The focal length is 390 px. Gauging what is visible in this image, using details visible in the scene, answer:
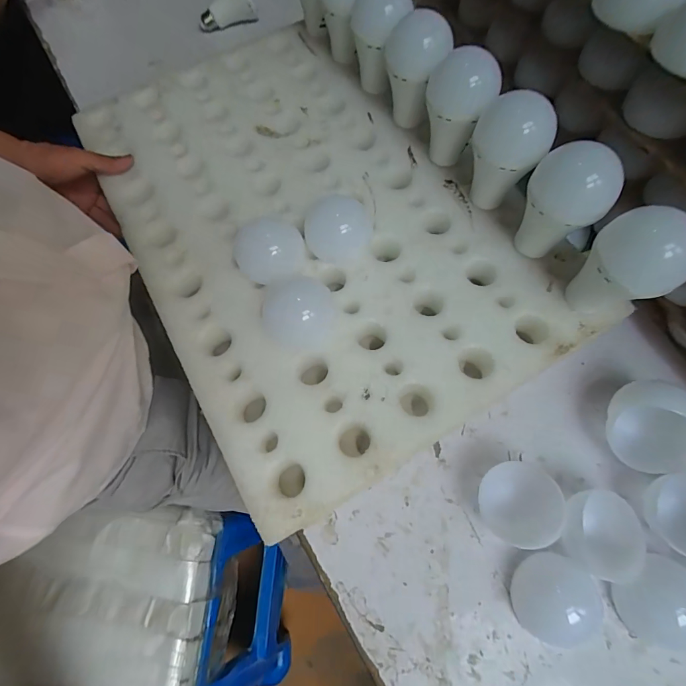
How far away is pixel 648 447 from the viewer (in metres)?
0.347

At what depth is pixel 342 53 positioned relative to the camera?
481 millimetres

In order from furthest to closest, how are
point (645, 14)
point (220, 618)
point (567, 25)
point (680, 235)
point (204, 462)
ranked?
point (220, 618) > point (204, 462) > point (567, 25) > point (645, 14) > point (680, 235)

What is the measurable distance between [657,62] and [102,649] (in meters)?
0.856

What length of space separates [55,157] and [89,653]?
607 millimetres

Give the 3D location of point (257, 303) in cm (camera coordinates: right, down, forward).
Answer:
(-8.0, -3.7, 37.0)

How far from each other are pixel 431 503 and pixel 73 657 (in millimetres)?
521

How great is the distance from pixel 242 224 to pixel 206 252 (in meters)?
0.046

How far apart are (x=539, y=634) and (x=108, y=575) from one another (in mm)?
537

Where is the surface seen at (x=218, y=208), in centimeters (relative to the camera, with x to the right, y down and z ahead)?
(-13.1, -14.0, 41.3)

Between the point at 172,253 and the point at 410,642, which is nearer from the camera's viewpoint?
the point at 410,642

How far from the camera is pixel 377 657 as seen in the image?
12.74 inches

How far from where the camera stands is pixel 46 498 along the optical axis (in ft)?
0.970

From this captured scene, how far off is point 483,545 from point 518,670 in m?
0.090

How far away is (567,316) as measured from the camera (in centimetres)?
35.1

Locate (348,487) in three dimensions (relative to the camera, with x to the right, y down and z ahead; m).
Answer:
(0.004, 0.110, 0.302)

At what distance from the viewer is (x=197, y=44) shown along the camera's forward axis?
755 millimetres

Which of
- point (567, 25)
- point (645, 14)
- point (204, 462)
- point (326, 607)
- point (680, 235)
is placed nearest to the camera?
point (680, 235)

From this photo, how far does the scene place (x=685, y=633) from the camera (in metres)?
0.316

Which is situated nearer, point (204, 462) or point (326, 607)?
point (204, 462)

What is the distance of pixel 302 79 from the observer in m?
0.517

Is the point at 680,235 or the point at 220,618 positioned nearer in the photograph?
the point at 680,235

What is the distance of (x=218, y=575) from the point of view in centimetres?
60.1
